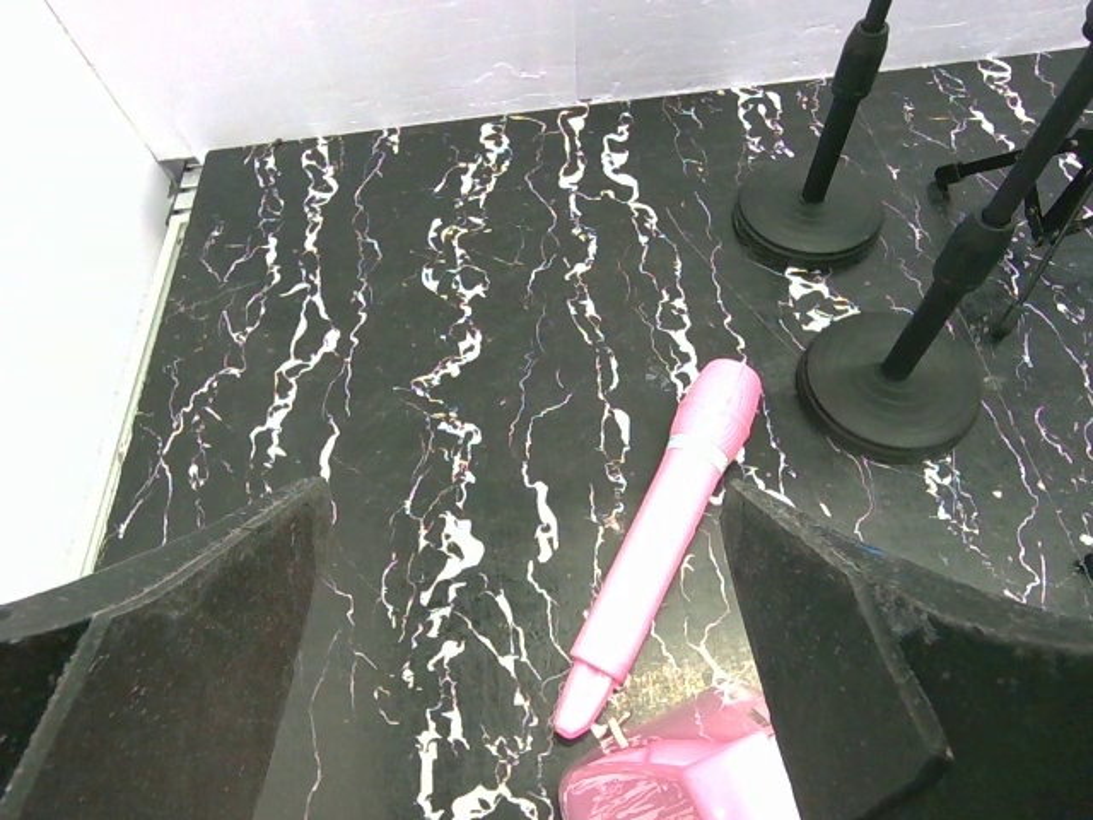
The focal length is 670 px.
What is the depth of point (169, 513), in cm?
43.7
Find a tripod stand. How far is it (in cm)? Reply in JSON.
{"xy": [1064, 221], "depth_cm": 45.1}
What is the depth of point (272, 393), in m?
0.478
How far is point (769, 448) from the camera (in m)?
0.423
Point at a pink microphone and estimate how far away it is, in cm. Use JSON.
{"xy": [714, 414], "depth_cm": 39.3}
